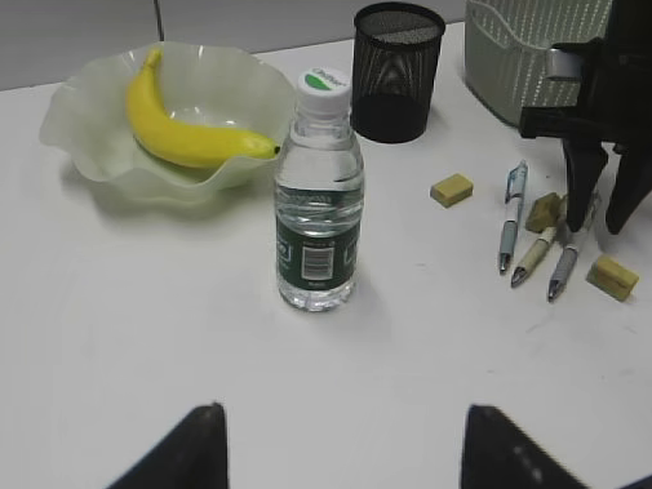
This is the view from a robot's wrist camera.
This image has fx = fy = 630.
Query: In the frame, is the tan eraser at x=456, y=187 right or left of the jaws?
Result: right
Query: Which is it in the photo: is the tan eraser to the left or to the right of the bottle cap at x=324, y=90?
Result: right
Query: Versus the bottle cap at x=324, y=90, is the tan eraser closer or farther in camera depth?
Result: farther
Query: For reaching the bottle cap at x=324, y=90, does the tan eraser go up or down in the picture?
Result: up
